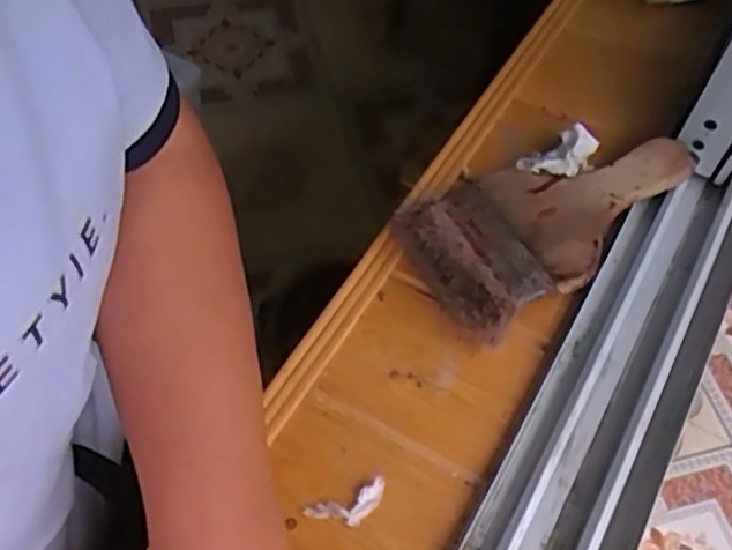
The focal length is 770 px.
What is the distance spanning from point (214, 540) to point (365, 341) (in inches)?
6.21

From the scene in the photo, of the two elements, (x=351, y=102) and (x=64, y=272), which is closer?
(x=64, y=272)

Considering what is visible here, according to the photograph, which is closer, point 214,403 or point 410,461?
point 214,403

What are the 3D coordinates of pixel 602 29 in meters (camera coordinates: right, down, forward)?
(0.200, -0.208, 0.651)

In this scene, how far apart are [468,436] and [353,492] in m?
0.067

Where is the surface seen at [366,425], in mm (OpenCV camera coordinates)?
(0, 80, 407)

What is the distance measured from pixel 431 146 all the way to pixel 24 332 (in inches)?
59.99

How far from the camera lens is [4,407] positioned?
0.224m

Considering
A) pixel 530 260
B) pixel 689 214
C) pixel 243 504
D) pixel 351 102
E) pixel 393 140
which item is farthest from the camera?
pixel 351 102

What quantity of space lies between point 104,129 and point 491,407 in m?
0.252

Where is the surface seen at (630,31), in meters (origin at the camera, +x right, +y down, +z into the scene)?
(0.219, -0.201, 0.635)

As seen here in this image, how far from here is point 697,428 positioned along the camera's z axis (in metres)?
1.366

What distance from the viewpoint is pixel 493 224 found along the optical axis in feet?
1.514

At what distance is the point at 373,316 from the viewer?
44.5 cm

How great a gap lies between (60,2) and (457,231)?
27.3 centimetres

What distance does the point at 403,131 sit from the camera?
5.887 feet

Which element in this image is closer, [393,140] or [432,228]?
[432,228]

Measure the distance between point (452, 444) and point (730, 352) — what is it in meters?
1.260

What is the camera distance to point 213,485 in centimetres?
31.4

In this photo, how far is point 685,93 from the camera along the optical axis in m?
0.620

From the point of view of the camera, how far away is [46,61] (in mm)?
225

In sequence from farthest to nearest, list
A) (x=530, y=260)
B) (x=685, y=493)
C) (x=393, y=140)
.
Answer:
(x=393, y=140)
(x=685, y=493)
(x=530, y=260)

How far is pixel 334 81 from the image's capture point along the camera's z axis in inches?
79.82
